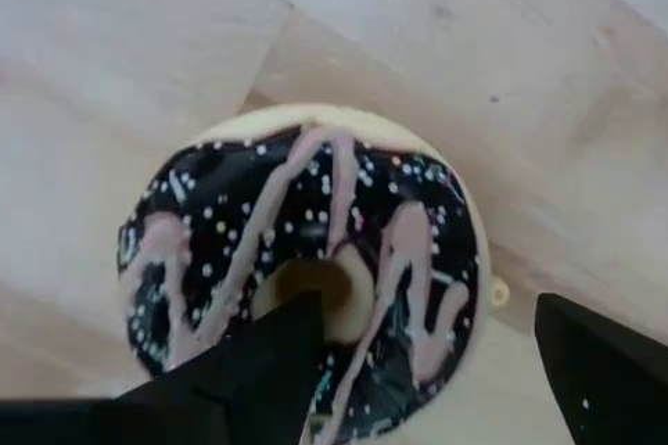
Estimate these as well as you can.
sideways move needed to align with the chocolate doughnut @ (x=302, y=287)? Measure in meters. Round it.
left: 0.03

